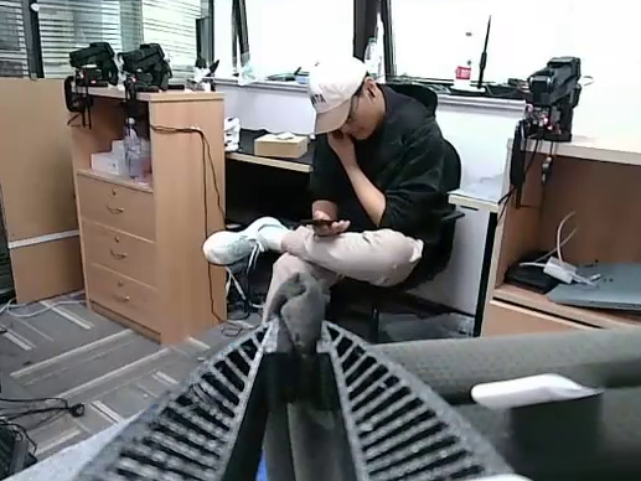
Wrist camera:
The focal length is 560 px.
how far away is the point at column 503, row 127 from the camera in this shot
6.6 ft from the camera.
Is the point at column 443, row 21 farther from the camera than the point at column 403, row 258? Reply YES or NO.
YES.
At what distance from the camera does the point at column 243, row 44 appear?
Somewhere near 9.5 ft.
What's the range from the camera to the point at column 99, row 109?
It's about 7.4 ft away.
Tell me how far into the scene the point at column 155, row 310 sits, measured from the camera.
7.0 ft or so.
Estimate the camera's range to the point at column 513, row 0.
It's about 6.7 ft away.
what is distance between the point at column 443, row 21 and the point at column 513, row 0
~0.9 ft
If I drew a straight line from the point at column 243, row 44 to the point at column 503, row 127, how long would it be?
Looks like 4.9 ft.
